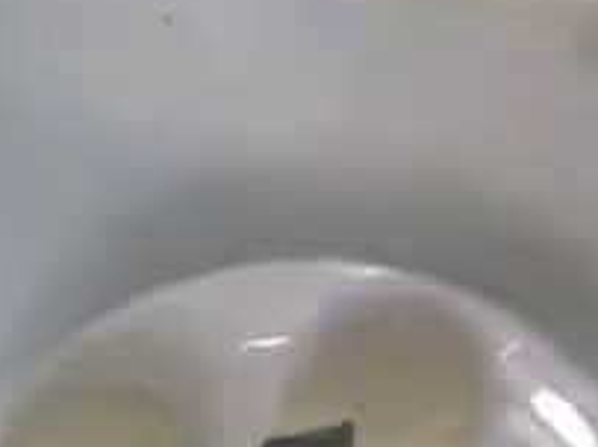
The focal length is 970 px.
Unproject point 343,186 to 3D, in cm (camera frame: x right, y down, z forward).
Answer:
(2.1, -1.6, 42.9)

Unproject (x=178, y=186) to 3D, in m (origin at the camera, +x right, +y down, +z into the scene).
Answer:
(-0.049, -0.016, 0.437)

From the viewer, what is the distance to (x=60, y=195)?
44.2 cm

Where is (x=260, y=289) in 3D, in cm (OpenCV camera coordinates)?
(-1.3, 2.7, 40.5)

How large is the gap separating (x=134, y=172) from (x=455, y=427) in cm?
17.5

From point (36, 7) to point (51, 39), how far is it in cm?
1.5

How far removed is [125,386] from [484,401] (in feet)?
0.476

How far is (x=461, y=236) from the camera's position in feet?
1.382

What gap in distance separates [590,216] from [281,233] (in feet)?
0.444

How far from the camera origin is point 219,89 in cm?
43.8

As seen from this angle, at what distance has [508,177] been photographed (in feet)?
1.381

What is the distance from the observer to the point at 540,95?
0.422 metres

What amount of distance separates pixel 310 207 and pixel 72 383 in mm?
118

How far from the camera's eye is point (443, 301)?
1.299 feet

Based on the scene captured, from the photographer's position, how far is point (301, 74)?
43.5 cm

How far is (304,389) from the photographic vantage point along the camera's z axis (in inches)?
16.26

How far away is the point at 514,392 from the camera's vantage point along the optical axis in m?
0.397

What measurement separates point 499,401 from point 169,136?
0.181m
